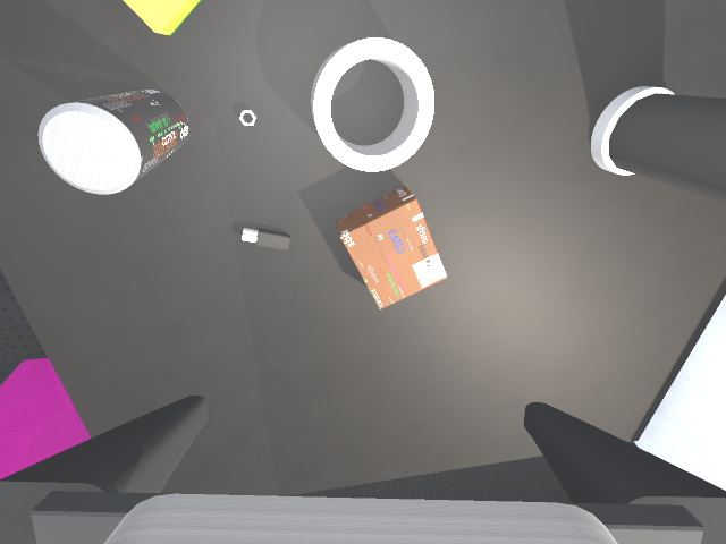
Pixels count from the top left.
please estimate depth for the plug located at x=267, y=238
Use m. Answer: Roughly 0.390 m.
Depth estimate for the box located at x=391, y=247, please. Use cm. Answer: Looks like 38.3 cm.
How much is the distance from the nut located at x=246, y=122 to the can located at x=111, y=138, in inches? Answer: roughly 5.6 in
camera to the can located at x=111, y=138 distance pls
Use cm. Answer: The can located at x=111, y=138 sits about 21.5 cm away.
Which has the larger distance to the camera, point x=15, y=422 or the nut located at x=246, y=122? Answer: Point x=15, y=422, by depth.
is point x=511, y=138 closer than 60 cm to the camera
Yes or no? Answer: yes
